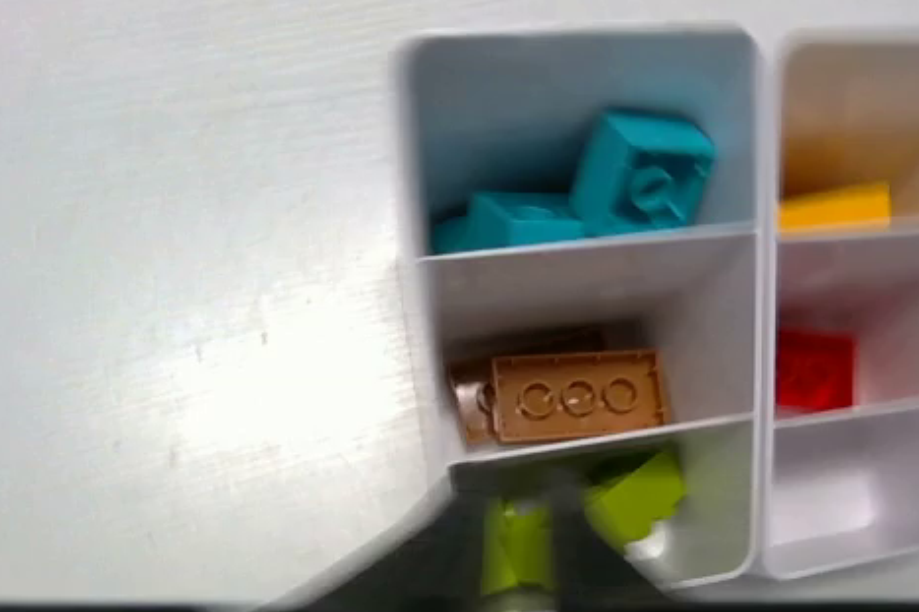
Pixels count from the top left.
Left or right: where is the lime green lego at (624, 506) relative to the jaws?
Should be right.

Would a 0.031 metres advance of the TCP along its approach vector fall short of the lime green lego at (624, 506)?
Yes.

